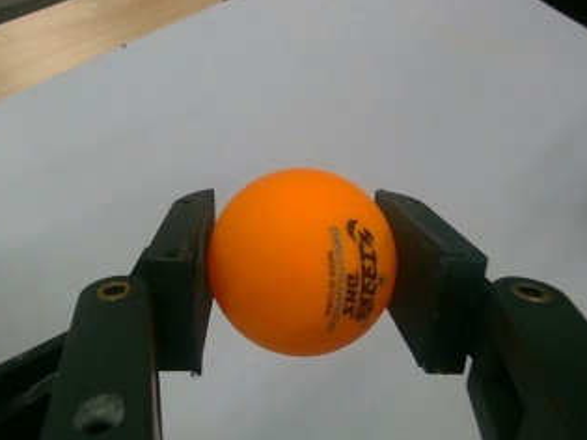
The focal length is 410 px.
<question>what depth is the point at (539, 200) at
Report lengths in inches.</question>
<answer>approx. 12.6 inches</answer>
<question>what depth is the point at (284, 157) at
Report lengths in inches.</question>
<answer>approx. 11.5 inches</answer>
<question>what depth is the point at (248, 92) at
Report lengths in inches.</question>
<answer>approx. 12.5 inches</answer>
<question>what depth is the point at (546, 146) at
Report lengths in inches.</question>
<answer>approx. 13.7 inches</answer>
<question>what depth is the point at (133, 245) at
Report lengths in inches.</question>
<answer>approx. 9.5 inches</answer>
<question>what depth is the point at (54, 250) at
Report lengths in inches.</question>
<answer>approx. 9.0 inches</answer>
